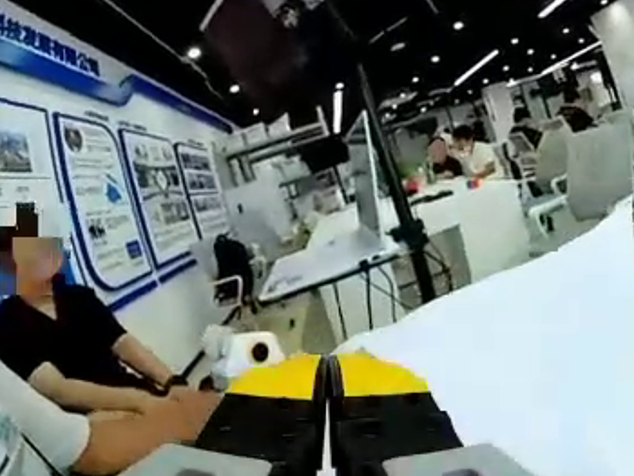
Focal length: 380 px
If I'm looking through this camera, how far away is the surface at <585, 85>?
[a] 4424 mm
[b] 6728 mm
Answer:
a
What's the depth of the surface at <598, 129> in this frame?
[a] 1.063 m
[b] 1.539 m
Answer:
b
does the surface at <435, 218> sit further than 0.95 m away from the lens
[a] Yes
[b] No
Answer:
a
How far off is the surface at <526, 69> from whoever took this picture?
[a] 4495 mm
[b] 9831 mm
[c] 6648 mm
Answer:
a
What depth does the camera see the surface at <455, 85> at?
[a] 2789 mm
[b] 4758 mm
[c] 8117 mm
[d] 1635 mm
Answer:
b
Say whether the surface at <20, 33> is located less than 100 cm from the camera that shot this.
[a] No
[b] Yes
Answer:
a
